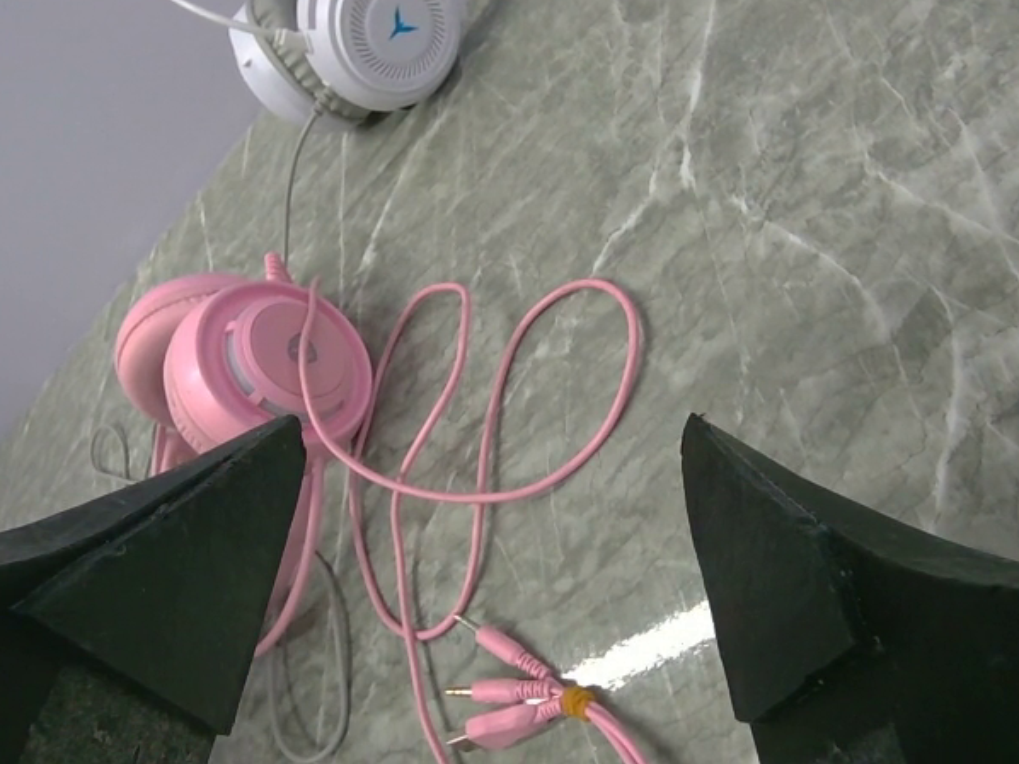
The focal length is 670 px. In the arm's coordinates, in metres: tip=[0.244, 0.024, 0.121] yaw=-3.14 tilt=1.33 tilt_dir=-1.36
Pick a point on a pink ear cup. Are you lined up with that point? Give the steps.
Pink ear cup: pixel (145, 335)
Where the gripper would land if lowered straight down: (722, 501)
Error right in the picture ≈ -0.276 m
Error up in the picture ≈ 0.104 m
Picture right, in the arm's axes = (cos(yaw), sin(yaw)) = (cos(-3.14), sin(-3.14)) = (-1.000, -0.002)
Picture up, in the arm's axes = (-sin(yaw), cos(yaw)) = (0.002, -1.000)
Move = error right × picture right + error up × picture up = -0.276 × (-1.000, -0.002) + 0.104 × (0.002, -1.000) = (0.276, -0.103) m
Goal = tip + move = (0.244, 0.024) + (0.276, -0.103) = (0.520, -0.079) m
Distance to move = √(0.276² + (-0.103)²) = 0.295 m
Lined up (within 0.02 m)? 0.295 ≥ 0.02, so no
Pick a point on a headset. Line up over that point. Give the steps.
Headset: pixel (350, 41)
Where the gripper would land if lowered straight down: (722, 501)
Error right in the picture ≈ -0.154 m
Error up in the picture ≈ 0.257 m
Picture right, in the arm's axes = (cos(yaw), sin(yaw)) = (cos(-3.14), sin(-3.14)) = (-1.000, -0.002)
Picture up, in the arm's axes = (-sin(yaw), cos(yaw)) = (0.002, -1.000)
Move = error right × picture right + error up × picture up = -0.154 × (-1.000, -0.002) + 0.257 × (0.002, -1.000) = (0.155, -0.257) m
Goal = tip + move = (0.244, 0.024) + (0.155, -0.257) = (0.399, -0.233) m
Distance to move = √(0.155² + (-0.257)²) = 0.300 m
Lined up already (within 0.02 m)? 0.300 ≥ 0.02, so no
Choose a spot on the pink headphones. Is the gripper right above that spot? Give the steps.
Pink headphones: pixel (210, 352)
Where the gripper would land if lowered straight down: (722, 501)
Error right in the picture ≈ -0.201 m
Error up in the picture ≈ 0.077 m
Picture right, in the arm's axes = (cos(yaw), sin(yaw)) = (cos(-3.14), sin(-3.14)) = (-1.000, -0.002)
Picture up, in the arm's axes = (-sin(yaw), cos(yaw)) = (0.002, -1.000)
Move = error right × picture right + error up × picture up = -0.201 × (-1.000, -0.002) + 0.077 × (0.002, -1.000) = (0.201, -0.077) m
Goal = tip + move = (0.244, 0.024) + (0.201, -0.077) = (0.445, -0.053) m
Distance to move = √(0.201² + (-0.077)²) = 0.215 m
Lined up (within 0.02 m)? 0.215 ≥ 0.02, so no
